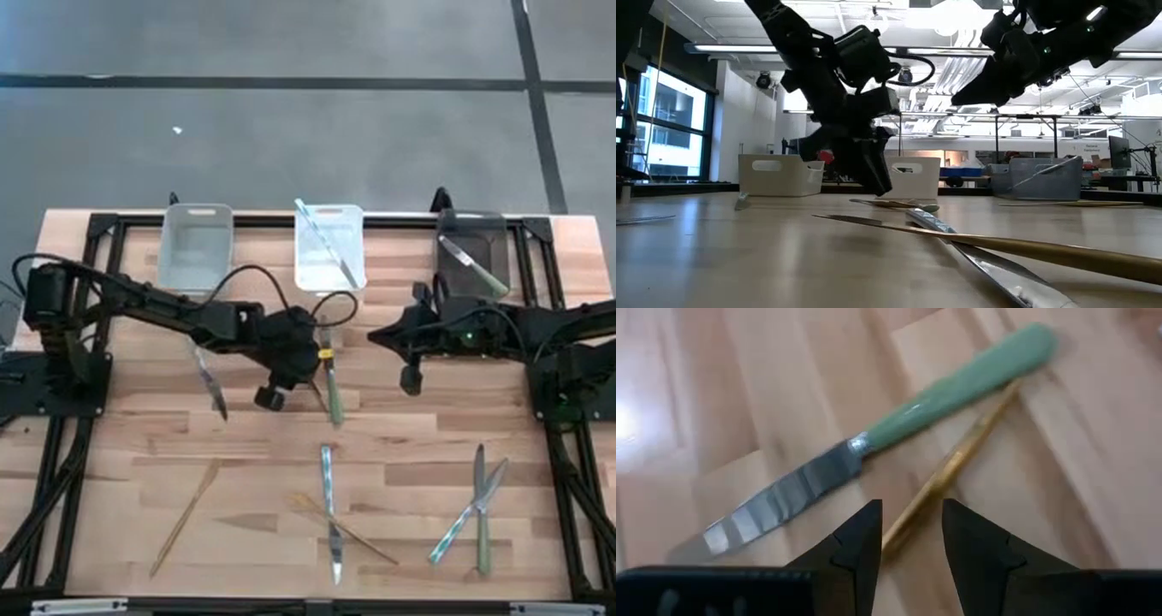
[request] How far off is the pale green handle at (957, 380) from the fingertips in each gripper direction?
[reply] right by 2.0 centimeters / up by 4.8 centimeters / forward by 3.3 centimeters
